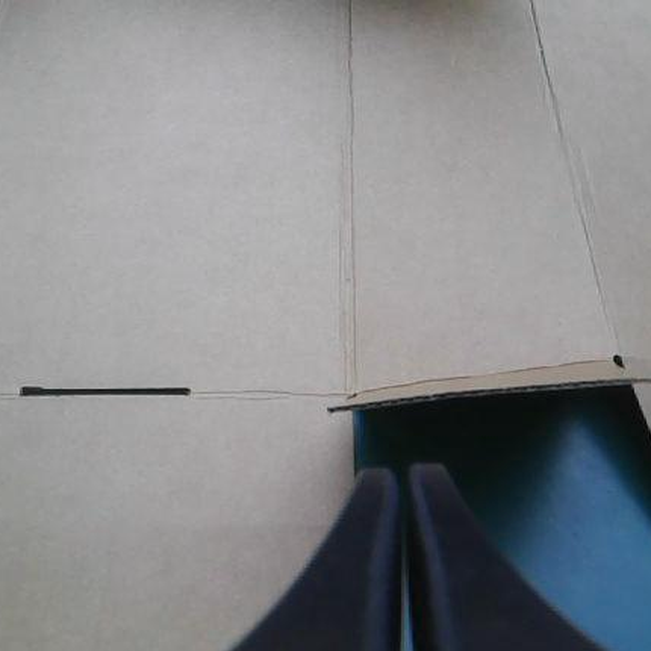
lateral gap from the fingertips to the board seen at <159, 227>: 0.098 metres left
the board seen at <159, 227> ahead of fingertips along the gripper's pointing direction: 0.209 metres
